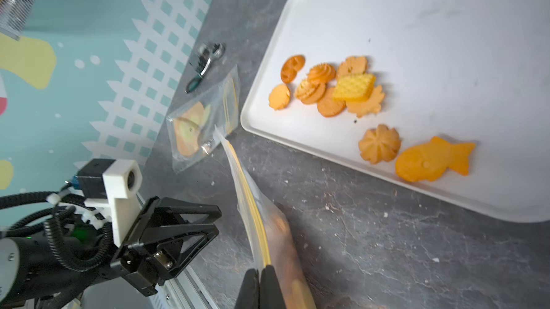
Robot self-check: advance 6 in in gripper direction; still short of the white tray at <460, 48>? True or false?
True.
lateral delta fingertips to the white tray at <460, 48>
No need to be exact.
0.22 m right to line up with the white tray at <460, 48>.
